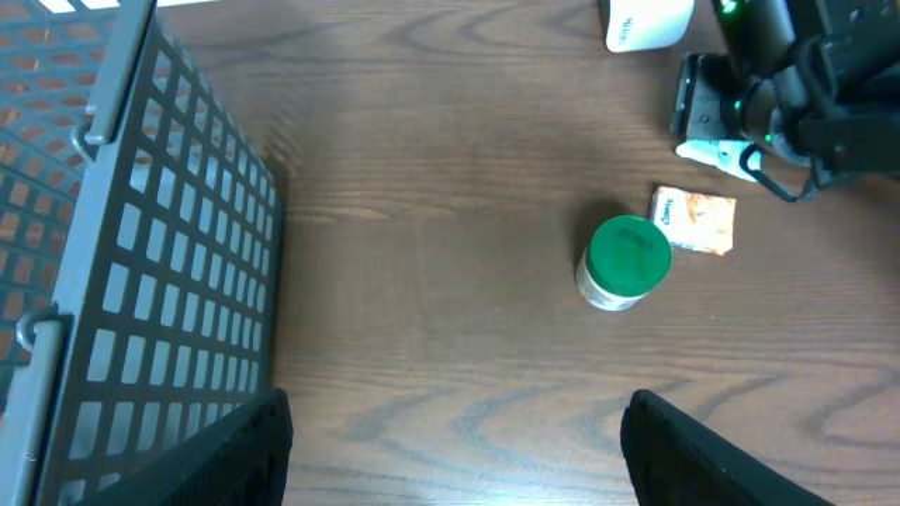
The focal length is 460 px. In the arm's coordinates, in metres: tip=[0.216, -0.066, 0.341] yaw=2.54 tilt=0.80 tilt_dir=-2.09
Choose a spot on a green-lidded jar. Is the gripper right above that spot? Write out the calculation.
Green-lidded jar: pixel (626, 260)
Going straight down, the gripper lands at: (482, 417)
Error right in the image ≈ 0.120 m
Error up in the image ≈ 0.120 m
Image right, in the arm's axes = (cos(yaw), sin(yaw)) = (cos(2.54), sin(2.54)) = (-0.824, 0.566)
Image up, in the arm's axes = (-sin(yaw), cos(yaw)) = (-0.566, -0.824)
Move = error right × image right + error up × image up = 0.120 × (-0.824, 0.566) + 0.120 × (-0.566, -0.824) = (-0.167, -0.031) m
Target = tip + move = (0.216, -0.066) + (-0.167, -0.031) = (0.049, -0.097) m
Length of the move = √((-0.167)² + (-0.031)²) = 0.170 m
Lined up (within 0.02 m)? 0.170 ≥ 0.02, so no
